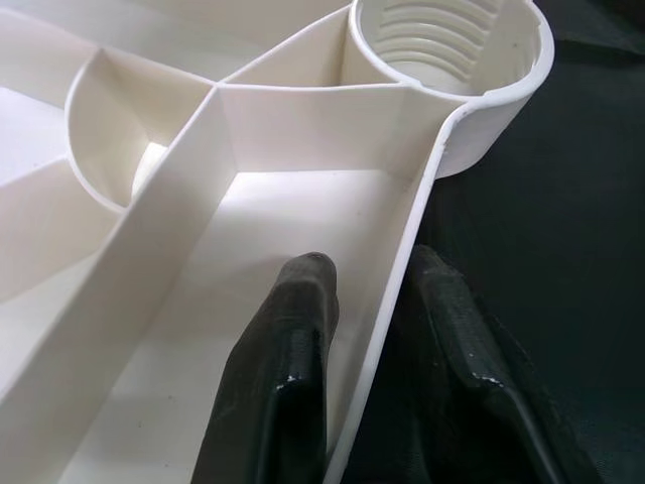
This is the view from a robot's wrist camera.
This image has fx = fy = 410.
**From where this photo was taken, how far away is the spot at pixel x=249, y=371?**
Roughly 6.1 cm.

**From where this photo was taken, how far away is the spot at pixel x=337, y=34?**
Roughly 12.5 cm.

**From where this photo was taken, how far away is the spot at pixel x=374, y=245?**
Roughly 11.6 cm.

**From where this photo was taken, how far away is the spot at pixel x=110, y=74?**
Roughly 12.1 cm.

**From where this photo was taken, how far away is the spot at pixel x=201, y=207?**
Roughly 12.1 cm.

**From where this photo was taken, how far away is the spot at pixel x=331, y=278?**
Roughly 8.2 cm.

